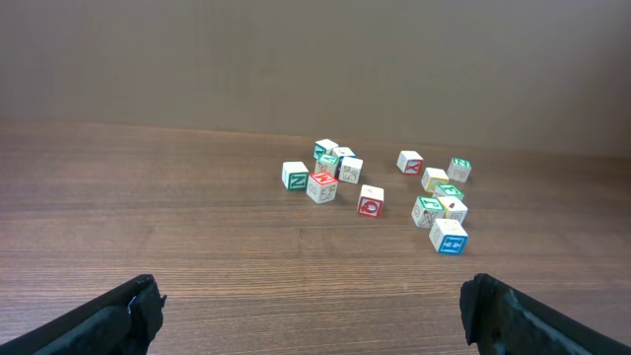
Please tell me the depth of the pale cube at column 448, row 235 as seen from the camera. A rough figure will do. Somewhere near 37 cm.
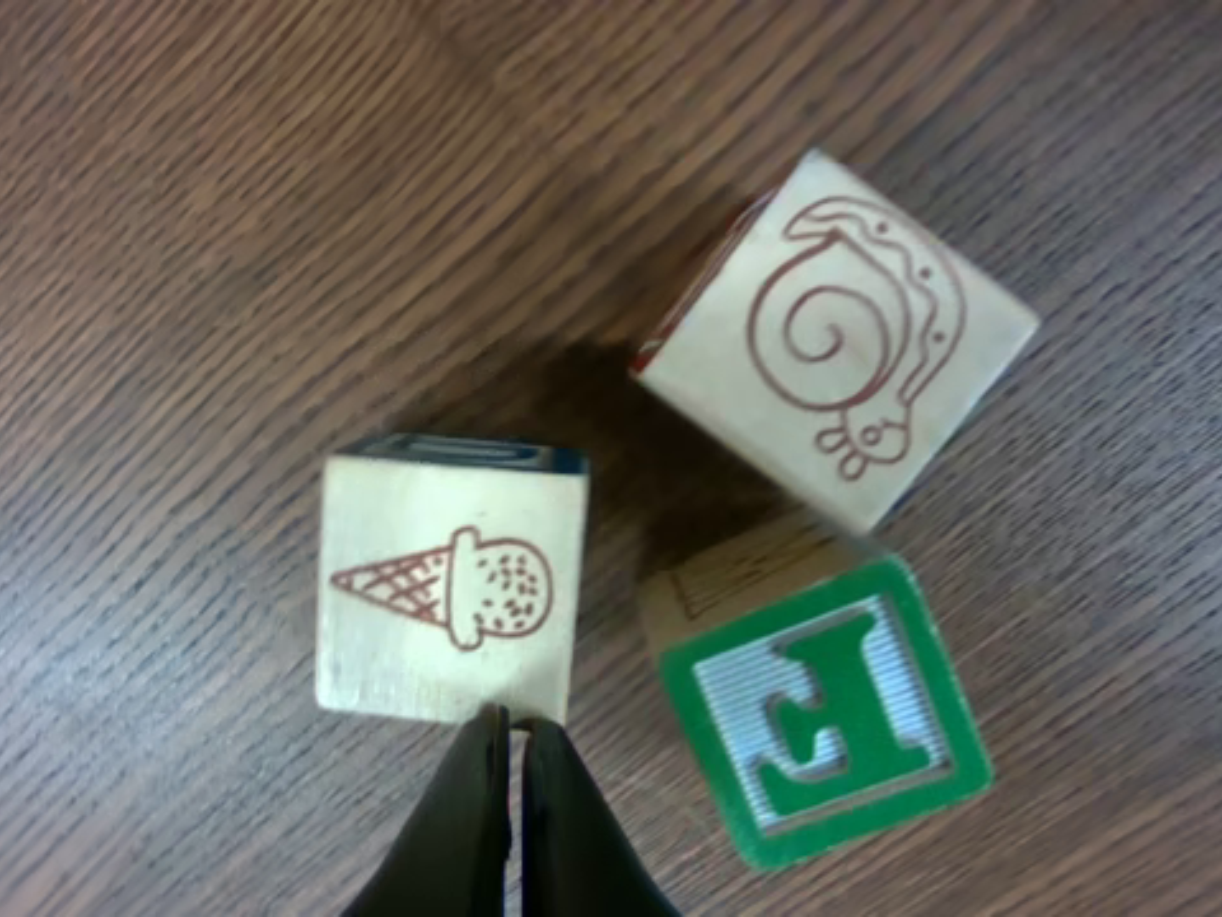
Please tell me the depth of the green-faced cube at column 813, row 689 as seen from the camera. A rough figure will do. Somewhere near 9 cm.
